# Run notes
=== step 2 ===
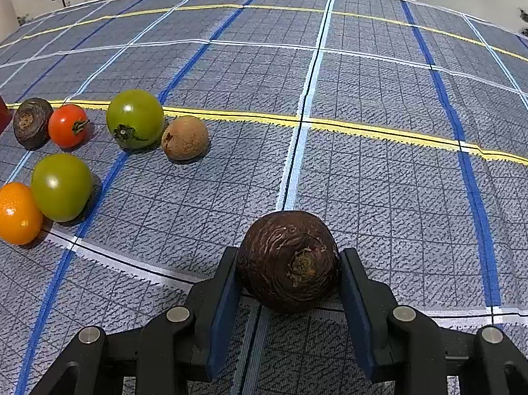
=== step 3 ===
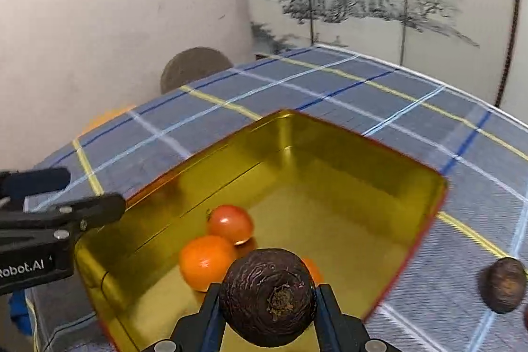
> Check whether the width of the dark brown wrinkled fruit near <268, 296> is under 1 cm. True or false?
False
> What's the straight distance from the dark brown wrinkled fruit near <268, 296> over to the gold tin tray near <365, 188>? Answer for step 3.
18.4 cm
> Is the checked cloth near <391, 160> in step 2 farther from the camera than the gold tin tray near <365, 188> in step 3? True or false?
False
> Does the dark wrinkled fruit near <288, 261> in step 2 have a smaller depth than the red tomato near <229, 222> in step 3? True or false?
True
